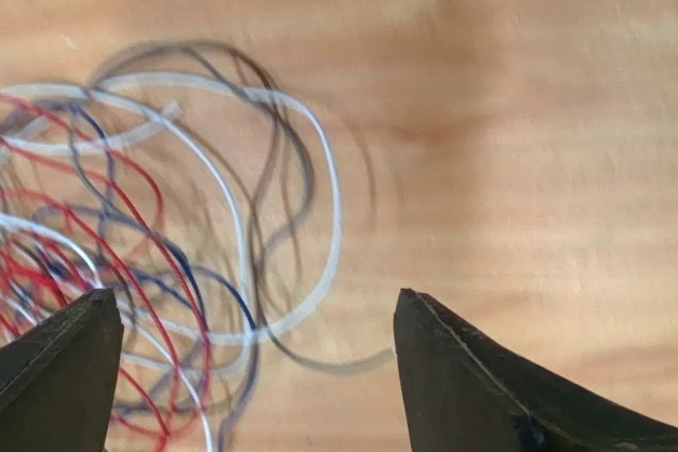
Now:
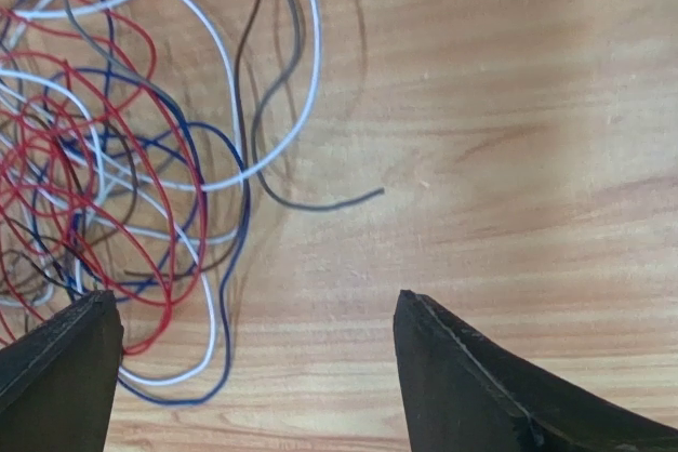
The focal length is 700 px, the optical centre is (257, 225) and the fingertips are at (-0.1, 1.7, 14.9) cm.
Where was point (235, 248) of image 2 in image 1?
[239, 393]
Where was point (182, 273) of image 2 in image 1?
[179, 407]
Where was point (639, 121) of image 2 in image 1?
[629, 298]
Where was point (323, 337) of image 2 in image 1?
out of view
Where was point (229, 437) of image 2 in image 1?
out of view
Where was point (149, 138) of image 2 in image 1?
[147, 274]
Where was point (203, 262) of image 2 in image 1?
[203, 401]
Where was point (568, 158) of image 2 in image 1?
[563, 324]
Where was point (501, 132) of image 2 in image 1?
[502, 296]
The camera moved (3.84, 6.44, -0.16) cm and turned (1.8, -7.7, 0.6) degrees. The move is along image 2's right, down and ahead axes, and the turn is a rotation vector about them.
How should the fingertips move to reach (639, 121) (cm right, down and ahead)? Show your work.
In image 1: (629, 298)
Lens distortion: small
With the camera's turn undone = (629, 298) rotated by (-1.8, 7.7, -0.6) degrees = (763, 323)
Disparity in y = 323 − 121 = 202 px
Pixels from centre = 323 − 225 = 98 px
Depth = (focal length × move down − pixels from centre × move ahead) / disparity = (700 × 6.44 − 98 × (-0.16)) / 202 = (4508 − (-15.68)) / 202 = 4523.68 / 202 = 22.4 cm
Right of the camera ≈ 12.4 cm
Down from the camera ≈ -3.4 cm
Offset = (right, down, depth) − fingertips = (12.4, -3.4, 22.4) − (-0.1, 1.7, 14.9) = (12.5, -5.1, 7.5) cm
Would closing now pinch that exact spot? no
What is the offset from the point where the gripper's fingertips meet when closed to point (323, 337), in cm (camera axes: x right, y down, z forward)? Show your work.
In image 1: out of view, so can't triangulate
Estimated depth ≈ 28.4 cm
Right of the camera = (x − centre x) × depth / focal length = (323 − 257) × 28.4 / 700 = 2.7 cm
Down from the camera = (y − centre y) × depth / focal length = (337 − 225) × 28.4 / 700 = 4.5 cm
Offset = (right, down, depth) − fingertips = (2.7, 4.5, 28.4) − (-0.1, 1.7, 14.9) = (2.8, 2.8, 13.5) cm
Would closing now pinch that exact spot? no
